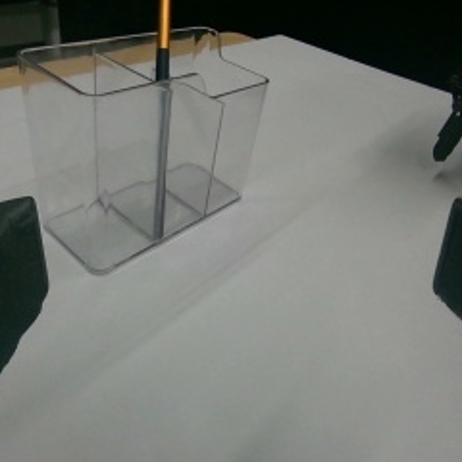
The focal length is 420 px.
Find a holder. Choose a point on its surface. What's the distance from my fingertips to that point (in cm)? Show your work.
Where the fingertips would meet: at (230, 213), depth ~ 10.8 cm
Holder: at (141, 141), depth ~ 19.6 cm
Forward = object depth - fingertip depth = 19.6 - 10.8 = 8.8 cm
Right of the fingertips ~ -3.8 cm
Down from the fingertips ~ -3.7 cm
Total distance = sqrt(forward**2 + right**2 + down**2) = sqrt(8.8**2 + (-3.8)**2 + (-3.7)**2) = 10.3 cm
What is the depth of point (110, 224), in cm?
21.3
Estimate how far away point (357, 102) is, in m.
0.490
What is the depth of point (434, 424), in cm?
18.5
